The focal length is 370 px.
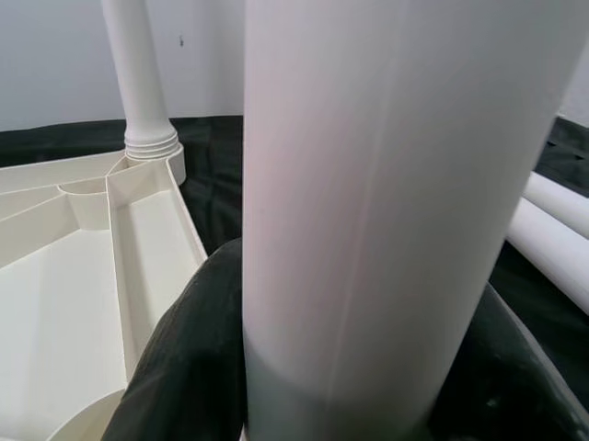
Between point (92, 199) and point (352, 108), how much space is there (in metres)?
0.34

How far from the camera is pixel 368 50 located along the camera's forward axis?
0.150ft

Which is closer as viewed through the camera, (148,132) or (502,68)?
(502,68)

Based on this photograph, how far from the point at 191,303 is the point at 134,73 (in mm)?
352

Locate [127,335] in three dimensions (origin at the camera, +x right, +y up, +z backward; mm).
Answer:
(-91, -65, -199)

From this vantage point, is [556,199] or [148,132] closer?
[556,199]

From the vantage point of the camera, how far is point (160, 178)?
1.181 feet

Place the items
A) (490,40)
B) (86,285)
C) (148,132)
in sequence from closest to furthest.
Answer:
(490,40), (86,285), (148,132)

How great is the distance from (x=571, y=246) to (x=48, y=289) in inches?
13.28

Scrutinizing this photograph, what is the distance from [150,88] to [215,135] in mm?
129

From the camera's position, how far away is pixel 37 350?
20.6 cm

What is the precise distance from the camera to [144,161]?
367 millimetres

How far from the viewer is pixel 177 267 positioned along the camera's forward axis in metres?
0.26

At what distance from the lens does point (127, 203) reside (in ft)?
1.11

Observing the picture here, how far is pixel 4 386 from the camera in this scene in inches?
7.58

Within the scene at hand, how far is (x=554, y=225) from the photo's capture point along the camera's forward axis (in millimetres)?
244

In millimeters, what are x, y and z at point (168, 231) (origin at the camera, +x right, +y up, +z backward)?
(-101, -13, -296)

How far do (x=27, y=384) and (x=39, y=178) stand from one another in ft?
0.73

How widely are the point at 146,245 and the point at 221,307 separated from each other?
23.9 centimetres

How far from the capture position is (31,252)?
0.944 ft

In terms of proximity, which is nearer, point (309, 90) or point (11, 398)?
point (309, 90)

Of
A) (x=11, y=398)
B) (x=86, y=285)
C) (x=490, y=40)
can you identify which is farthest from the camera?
(x=86, y=285)

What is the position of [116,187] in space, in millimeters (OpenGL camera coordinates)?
(-168, 25, -346)
